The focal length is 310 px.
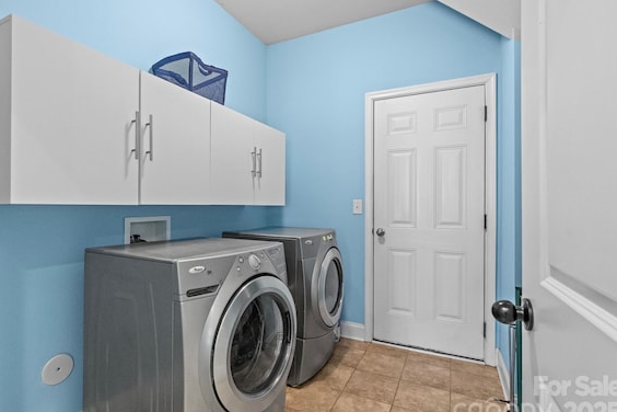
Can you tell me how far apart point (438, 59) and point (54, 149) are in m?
2.53

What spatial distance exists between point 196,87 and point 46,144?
36.5 inches

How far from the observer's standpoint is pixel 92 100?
3.91 feet

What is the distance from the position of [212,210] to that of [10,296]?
4.12ft

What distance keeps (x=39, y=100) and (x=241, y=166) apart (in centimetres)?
116

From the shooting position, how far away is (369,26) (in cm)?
264

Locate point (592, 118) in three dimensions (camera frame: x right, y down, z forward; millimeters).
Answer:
(380, -117, 431)

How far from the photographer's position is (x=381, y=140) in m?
2.60

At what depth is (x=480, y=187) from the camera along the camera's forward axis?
7.58 ft

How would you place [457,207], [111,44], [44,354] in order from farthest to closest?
1. [457,207]
2. [111,44]
3. [44,354]

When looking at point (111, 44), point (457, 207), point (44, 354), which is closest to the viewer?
point (44, 354)

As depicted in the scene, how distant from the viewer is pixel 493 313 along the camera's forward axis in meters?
0.67

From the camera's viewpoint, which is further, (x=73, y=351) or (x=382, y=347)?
(x=382, y=347)

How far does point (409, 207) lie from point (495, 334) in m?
1.08

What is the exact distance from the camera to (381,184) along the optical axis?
260cm

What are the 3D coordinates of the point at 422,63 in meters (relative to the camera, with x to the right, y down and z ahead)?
(0.90, -1.13, 2.48)

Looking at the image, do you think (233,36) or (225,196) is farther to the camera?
(233,36)

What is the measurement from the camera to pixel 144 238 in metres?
1.80

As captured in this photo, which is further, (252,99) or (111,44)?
(252,99)

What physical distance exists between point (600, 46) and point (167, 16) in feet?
7.33

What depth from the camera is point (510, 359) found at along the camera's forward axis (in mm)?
1686

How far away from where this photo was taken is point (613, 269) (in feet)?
1.27

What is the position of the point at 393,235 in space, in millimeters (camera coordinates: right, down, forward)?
(691, 240, 2573)
